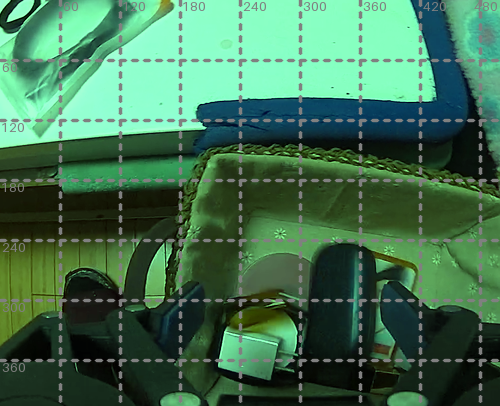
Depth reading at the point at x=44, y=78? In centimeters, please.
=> 26.8 cm
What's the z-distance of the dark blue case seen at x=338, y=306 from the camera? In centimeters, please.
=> 24.7 cm
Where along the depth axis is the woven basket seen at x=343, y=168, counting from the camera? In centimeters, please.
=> 23.1 cm
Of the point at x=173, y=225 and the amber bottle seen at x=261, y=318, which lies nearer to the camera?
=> the point at x=173, y=225
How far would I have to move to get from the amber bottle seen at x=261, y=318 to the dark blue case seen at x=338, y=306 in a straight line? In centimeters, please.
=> 5.7 cm
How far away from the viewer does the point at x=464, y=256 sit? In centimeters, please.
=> 26.5 cm
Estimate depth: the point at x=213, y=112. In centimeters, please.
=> 27.2 cm
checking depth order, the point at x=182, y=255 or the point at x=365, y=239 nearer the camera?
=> the point at x=182, y=255
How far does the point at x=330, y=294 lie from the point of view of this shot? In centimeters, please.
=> 25.2 cm
